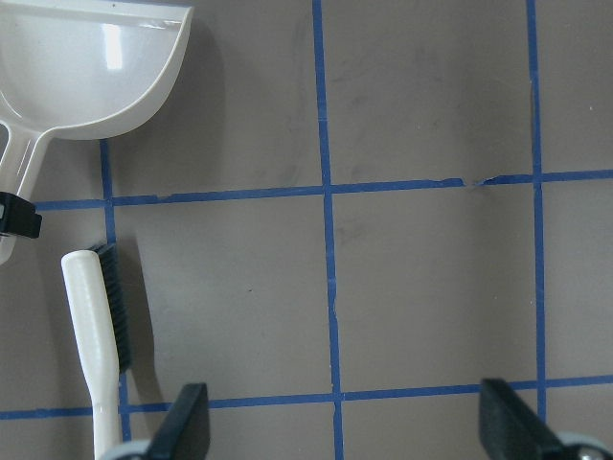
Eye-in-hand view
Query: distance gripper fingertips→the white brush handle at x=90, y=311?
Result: approx 0.371 m
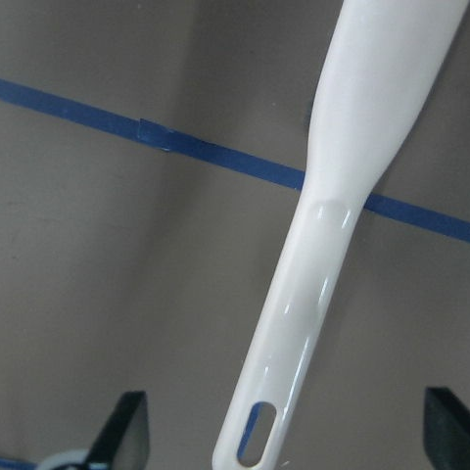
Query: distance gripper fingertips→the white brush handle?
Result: approx 0.126 m
